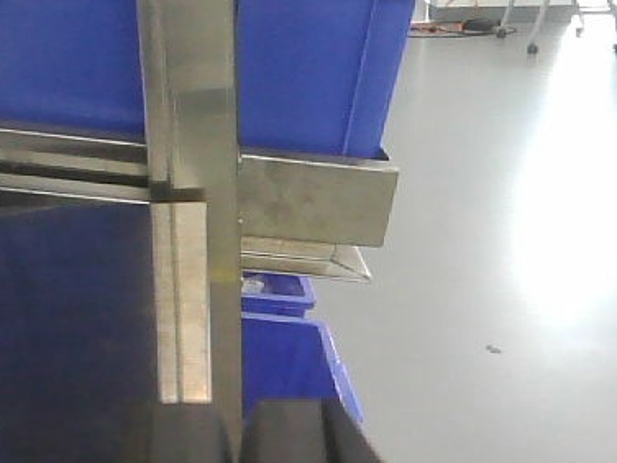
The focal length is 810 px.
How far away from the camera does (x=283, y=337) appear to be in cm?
118.5

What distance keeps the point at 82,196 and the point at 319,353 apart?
695mm

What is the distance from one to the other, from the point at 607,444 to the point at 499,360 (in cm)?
28.0

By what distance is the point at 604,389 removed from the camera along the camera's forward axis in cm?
157.1

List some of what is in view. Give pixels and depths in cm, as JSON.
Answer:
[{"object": "small blue bin", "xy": [296, 363], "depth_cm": 120.5}, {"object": "rack post", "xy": [191, 115], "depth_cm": 54.3}]

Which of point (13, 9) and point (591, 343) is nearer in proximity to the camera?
point (13, 9)

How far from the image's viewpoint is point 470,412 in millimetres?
1496

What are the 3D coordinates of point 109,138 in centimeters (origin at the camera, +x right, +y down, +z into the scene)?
(-14.8, -6.9, 59.4)

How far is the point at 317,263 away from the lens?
672 mm

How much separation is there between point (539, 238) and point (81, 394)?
195.0 cm

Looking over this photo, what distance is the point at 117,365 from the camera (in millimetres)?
376

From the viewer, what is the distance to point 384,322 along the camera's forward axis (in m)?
1.784

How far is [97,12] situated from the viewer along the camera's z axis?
576 millimetres

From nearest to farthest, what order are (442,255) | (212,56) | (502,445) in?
(212,56) < (502,445) < (442,255)

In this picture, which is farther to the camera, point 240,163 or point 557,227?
point 557,227

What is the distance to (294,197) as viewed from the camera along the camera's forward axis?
62.8cm

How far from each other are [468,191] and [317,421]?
242.9 cm

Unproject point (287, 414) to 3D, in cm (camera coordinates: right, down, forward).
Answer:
(-0.3, 2.4, 10.7)
